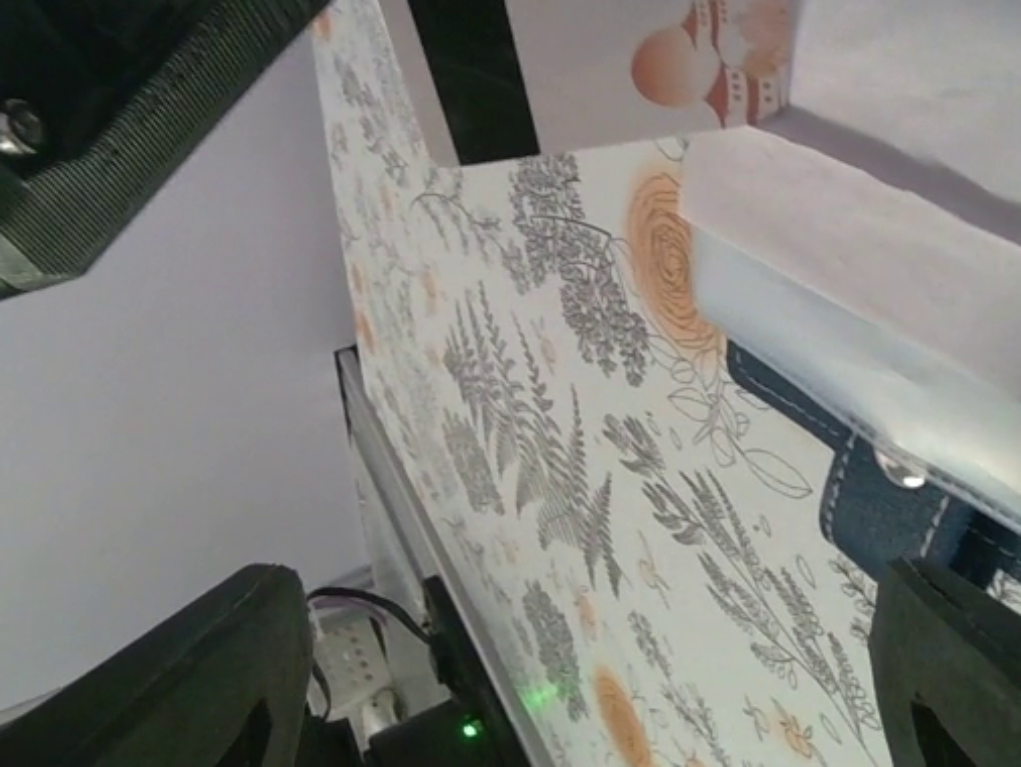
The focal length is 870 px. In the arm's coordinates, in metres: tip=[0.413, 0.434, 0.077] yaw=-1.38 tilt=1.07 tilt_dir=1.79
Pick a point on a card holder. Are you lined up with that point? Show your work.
Card holder: pixel (890, 521)
Where the gripper would land, going straight down: (901, 478)
Error right in the picture: about -0.001 m
Error up in the picture: about -0.008 m
Picture right, in the arm's axes = (cos(yaw), sin(yaw)) = (cos(-1.38), sin(-1.38)) = (0.190, -0.982)
Picture up, in the arm's axes = (-sin(yaw), cos(yaw)) = (0.982, 0.190)
Move = error right * picture right + error up * picture up = -0.001 * (0.190, -0.982) + (-0.008) * (0.982, 0.190) = (-0.008, -0.001) m
Goal = tip + move = (0.413, 0.434) + (-0.008, -0.001) = (0.405, 0.433) m
Length of the move = sqrt((-0.008)^2 + (-0.001)^2) = 0.008 m
Lined up (within 0.02 m)? 0.008 < 0.02, so yes
